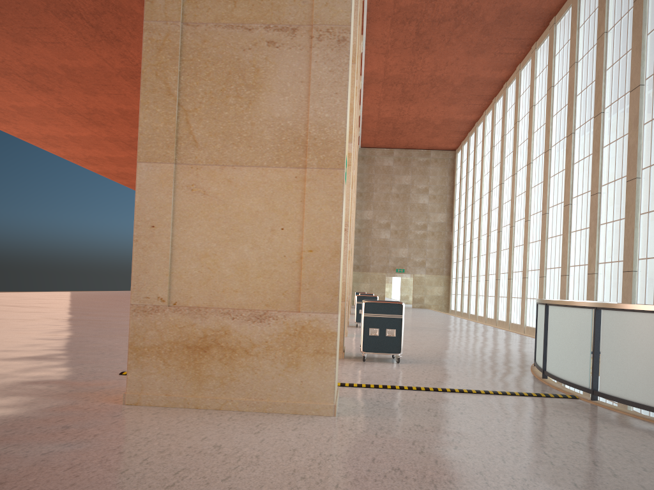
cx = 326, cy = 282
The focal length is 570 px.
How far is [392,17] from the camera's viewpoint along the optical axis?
105 feet

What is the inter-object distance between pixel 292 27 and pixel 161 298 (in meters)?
4.36

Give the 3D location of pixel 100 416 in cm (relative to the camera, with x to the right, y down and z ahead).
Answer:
(-297, 177, 742)

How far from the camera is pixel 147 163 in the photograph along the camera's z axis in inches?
323

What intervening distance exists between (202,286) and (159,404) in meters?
1.80

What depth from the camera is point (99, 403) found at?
8.17 metres

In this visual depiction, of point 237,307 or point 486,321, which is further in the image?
point 486,321

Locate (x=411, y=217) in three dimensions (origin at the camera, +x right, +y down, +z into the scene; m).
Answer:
(9.24, -7.01, 61.70)

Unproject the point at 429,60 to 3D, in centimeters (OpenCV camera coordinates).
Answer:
(686, -1486, 3783)

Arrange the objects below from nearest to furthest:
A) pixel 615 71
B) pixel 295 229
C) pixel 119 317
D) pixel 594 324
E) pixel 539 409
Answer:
pixel 295 229
pixel 539 409
pixel 594 324
pixel 615 71
pixel 119 317

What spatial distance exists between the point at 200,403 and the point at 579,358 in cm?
700

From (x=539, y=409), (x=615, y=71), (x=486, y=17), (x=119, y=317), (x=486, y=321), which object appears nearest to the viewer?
(x=539, y=409)

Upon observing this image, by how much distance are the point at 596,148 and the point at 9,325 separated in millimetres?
24613

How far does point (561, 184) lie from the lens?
96.3 ft

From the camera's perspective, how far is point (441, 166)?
61.6 metres

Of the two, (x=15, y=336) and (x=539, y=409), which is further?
(x=15, y=336)

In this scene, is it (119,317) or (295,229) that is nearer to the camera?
(295,229)

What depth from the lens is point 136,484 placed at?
197 inches

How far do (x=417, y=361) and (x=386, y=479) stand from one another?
947 centimetres

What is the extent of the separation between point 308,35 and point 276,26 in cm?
49

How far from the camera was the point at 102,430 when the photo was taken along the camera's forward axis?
671 centimetres

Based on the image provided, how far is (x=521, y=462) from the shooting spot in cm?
618

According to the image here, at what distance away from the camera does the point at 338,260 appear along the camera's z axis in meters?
8.05
